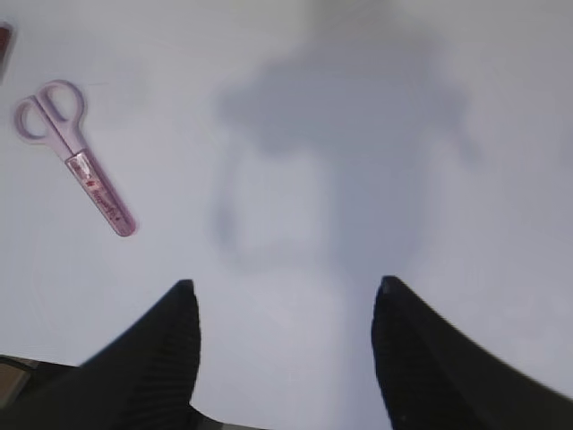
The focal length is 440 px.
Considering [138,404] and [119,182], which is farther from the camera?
[119,182]

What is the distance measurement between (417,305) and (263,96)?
0.240m

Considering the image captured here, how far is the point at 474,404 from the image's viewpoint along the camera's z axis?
6.5 centimetres

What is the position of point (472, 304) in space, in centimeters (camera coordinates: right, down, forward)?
(13.1, 7.5, 31.5)

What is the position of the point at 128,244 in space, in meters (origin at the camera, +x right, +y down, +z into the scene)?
(-0.118, 0.034, 0.325)

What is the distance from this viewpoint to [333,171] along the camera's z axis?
1.030ft

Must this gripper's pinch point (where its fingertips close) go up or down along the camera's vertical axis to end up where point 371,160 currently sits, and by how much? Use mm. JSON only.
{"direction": "up", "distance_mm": 52}

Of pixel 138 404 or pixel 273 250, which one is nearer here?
pixel 138 404

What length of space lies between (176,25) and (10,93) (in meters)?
0.132

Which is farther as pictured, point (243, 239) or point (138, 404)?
point (243, 239)

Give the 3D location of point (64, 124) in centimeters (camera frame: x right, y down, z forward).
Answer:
(-16.1, -5.3, 31.8)

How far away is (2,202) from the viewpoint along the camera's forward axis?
32.9 cm

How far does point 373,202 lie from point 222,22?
0.546ft

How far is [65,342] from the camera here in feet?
1.091

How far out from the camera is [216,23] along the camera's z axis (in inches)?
12.27

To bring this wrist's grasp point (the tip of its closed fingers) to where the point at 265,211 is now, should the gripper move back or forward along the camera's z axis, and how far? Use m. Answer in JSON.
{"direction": "forward", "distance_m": 0.197}

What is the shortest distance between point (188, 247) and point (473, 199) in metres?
0.207

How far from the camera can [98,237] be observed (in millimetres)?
326

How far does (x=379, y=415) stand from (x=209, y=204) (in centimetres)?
19.7

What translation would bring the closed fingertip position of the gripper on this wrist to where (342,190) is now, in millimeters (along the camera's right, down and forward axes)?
(40, -31, 193)

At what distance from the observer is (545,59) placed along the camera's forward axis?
30.1 cm

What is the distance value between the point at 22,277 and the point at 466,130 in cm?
34.1

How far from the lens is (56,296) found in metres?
0.331

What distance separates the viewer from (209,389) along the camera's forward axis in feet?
1.080

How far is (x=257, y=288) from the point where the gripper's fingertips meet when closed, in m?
0.207
